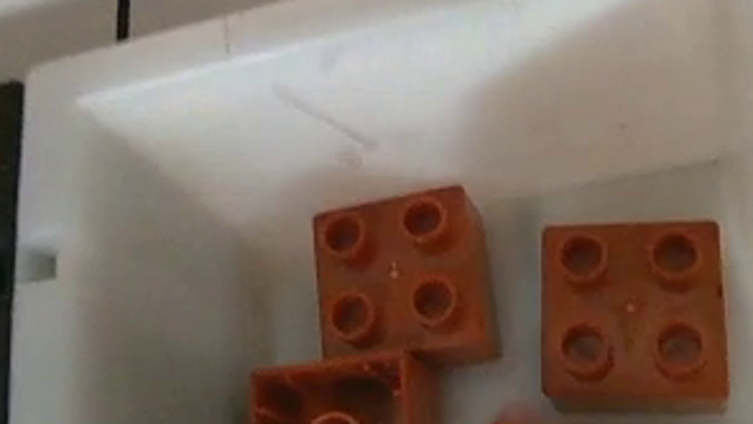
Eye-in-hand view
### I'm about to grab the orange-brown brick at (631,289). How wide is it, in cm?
Probably around 3.1 centimetres.

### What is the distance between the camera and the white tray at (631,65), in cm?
Around 15.8 centimetres.

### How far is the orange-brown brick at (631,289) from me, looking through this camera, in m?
Somewhere near 0.178 metres.

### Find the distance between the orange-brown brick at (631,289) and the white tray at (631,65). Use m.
approx 0.043 metres

